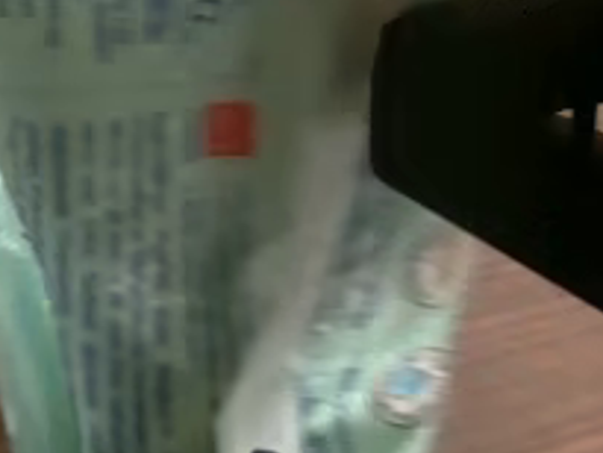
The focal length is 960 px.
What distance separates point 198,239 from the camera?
0.319ft

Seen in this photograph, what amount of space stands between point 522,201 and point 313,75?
0.025 m

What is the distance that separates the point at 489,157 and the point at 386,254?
0.088ft

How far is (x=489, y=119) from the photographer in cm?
8.9

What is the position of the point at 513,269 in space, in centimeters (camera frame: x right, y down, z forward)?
(3.7, 0.7, 17.6)

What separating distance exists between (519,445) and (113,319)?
120mm

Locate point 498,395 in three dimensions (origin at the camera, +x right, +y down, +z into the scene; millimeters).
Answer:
(36, 31, 186)

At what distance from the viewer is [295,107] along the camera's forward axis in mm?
100

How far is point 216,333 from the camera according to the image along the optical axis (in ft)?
0.336

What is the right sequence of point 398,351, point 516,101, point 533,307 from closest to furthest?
point 516,101
point 398,351
point 533,307

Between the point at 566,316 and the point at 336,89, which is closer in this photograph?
the point at 336,89

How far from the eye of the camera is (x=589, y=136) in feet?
0.287

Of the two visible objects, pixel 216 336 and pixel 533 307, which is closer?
pixel 216 336

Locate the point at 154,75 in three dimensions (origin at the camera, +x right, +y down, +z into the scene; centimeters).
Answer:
(-1.4, -1.5, 9.0)

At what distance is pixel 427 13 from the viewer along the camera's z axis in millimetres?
89

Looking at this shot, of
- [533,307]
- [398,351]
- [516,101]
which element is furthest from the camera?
[533,307]

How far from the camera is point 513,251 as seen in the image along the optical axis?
9.3 cm

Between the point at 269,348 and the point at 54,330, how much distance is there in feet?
0.080

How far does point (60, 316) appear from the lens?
95 millimetres

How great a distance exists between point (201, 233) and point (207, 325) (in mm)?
10

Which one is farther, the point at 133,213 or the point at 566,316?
the point at 566,316

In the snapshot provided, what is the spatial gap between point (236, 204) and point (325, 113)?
0.046ft

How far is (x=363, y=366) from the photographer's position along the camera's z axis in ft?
0.385
